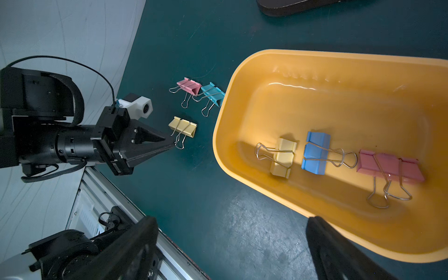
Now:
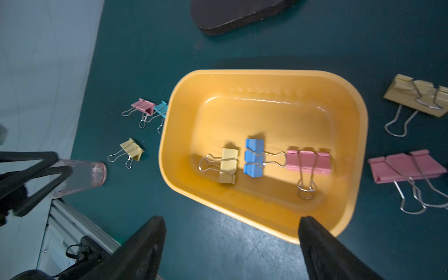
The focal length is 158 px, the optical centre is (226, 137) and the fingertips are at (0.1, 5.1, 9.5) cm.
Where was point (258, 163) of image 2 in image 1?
[322, 160]
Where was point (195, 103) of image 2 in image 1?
[252, 87]
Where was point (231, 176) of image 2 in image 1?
[286, 169]
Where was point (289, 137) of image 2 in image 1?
[364, 136]
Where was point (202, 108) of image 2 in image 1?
[257, 93]
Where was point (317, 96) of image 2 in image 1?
[409, 93]
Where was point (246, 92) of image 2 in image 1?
[314, 80]
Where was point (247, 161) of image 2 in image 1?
[307, 156]
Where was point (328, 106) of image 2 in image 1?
[423, 105]
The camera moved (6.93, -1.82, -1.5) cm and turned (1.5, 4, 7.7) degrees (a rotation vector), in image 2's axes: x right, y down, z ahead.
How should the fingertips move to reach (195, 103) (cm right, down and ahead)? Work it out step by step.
Match in image 1: (252, 87)
Lens distortion: small
Without the rotation = (252, 87) rotated by (-1.5, -4, -7.7) degrees = (234, 90)
Parallax in x = 234 − 195 = 39 px
Pixels from centre = 234 − 226 = 8 px
Depth = (focal length × move right − pixels from centre × move ahead) / parallax = (158 × 6.93 − 8 × (-1.5)) / 39 = (1094.94 − (-12)) / 39 = 1106.94 / 39 = 28.4 cm
Right of the camera ≈ -5.6 cm
Down from the camera ≈ -5.6 cm
Offset = (right, down, depth) − fingertips = (-5.6, -5.6, 28.4) − (0.1, 5.1, 9.5) = (-5.7, -10.7, 18.9) cm
Between the fingers? no
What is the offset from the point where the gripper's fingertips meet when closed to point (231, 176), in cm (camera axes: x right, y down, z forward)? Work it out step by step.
Match in image 1: (286, 169)
Lens distortion: small
Without the rotation = (286, 169) rotated by (-1.5, -4, -7.7) degrees = (278, 165)
Parallax in x = 278 − 231 = 47 px
Pixels from centre = 278 − 226 = 52 px
Depth = (focal length × move right − pixels from centre × move ahead) / parallax = (158 × 6.93 − 52 × (-1.5)) / 47 = (1094.94 − (-78)) / 47 = 1172.94 / 47 = 25.0 cm
Right of the camera ≈ 0.8 cm
Down from the camera ≈ 5.7 cm
Offset = (right, down, depth) − fingertips = (0.8, 5.7, 25.0) − (0.1, 5.1, 9.5) = (0.7, 0.6, 15.5) cm
Between the fingers? no
